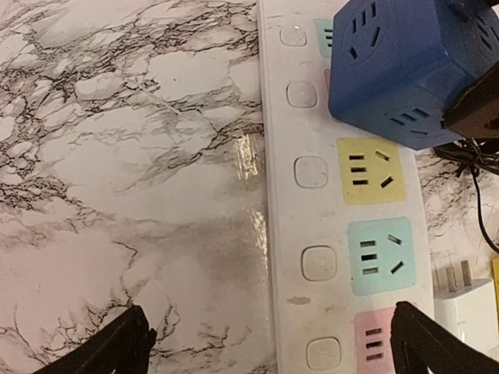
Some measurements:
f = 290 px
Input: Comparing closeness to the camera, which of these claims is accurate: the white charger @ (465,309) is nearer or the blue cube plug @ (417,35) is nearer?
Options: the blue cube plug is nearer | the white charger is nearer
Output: the blue cube plug is nearer
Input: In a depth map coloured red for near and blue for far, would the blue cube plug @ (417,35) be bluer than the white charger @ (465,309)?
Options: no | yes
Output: no
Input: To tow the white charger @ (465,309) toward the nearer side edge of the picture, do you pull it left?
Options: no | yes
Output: no
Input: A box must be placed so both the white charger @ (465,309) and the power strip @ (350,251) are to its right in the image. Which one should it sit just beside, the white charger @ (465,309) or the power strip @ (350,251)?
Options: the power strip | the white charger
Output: the power strip
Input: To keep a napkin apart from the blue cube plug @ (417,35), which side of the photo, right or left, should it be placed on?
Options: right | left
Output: left
